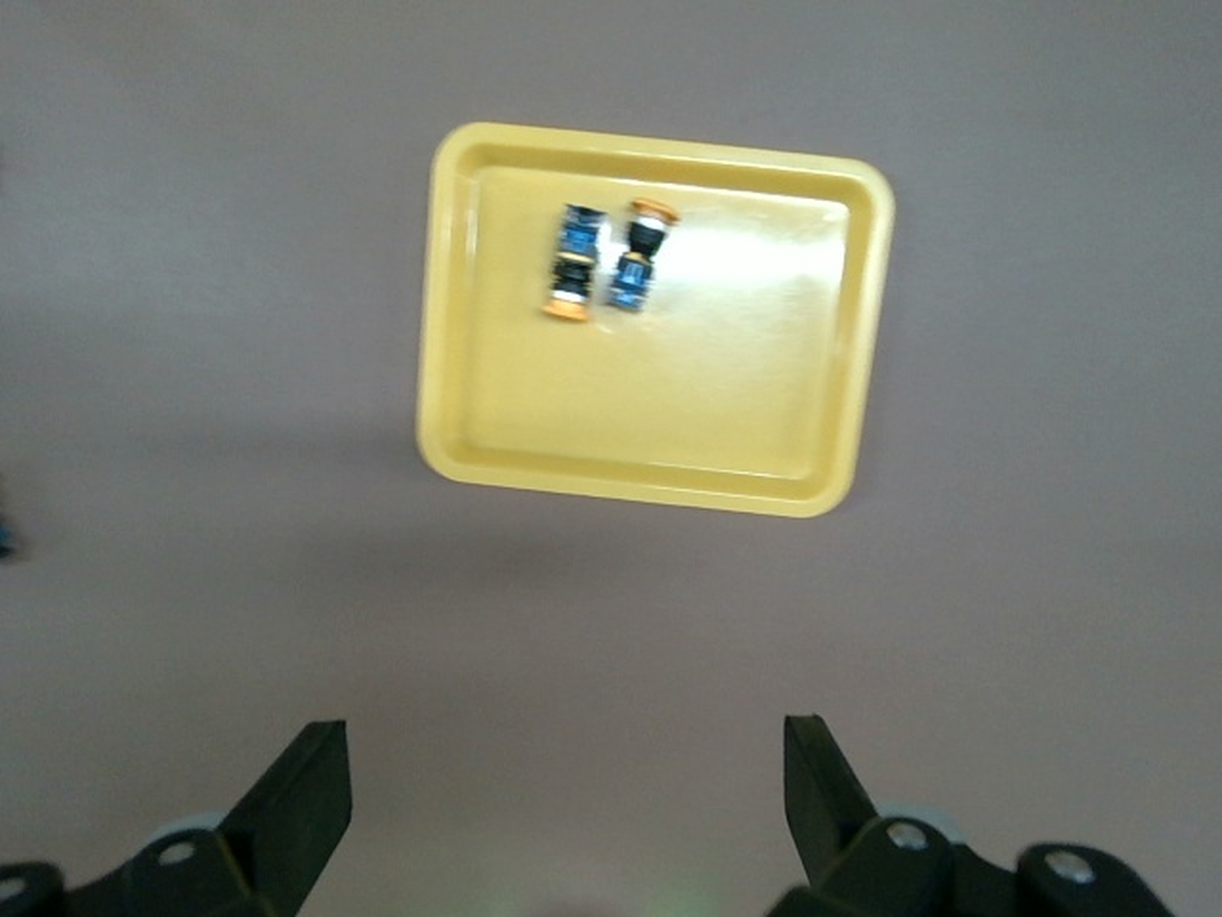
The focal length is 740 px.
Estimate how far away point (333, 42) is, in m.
0.546
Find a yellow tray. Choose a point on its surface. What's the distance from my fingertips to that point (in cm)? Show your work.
Where the fingertips would meet: pixel (566, 730), depth ~ 16.4 cm
Yellow tray: pixel (718, 400), depth ~ 58.1 cm
Ahead = object depth - fingertip depth = 58.1 - 16.4 = 41.7 cm
Right of the fingertips ~ 9.2 cm
Down from the fingertips ~ -10.8 cm
Straight-line distance = sqrt(ahead**2 + right**2 + down**2) = sqrt(41.7**2 + 9.2**2 + (-10.8)**2) = 44.0 cm
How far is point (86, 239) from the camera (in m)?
0.576
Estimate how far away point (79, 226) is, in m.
0.574
